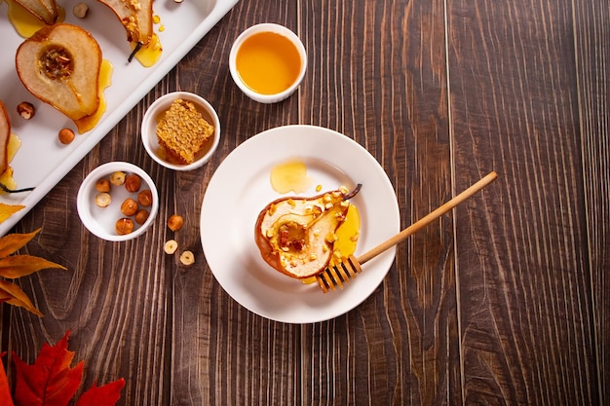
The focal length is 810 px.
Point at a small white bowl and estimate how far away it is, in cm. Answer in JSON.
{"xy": [118, 196], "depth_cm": 70.2}
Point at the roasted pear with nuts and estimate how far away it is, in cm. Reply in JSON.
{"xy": [301, 232], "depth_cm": 65.5}
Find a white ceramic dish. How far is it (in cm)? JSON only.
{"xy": [257, 192], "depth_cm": 69.2}
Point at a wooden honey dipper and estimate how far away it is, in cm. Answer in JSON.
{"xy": [357, 263], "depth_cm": 65.9}
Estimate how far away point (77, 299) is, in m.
0.70
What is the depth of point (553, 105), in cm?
72.2
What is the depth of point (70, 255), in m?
0.70
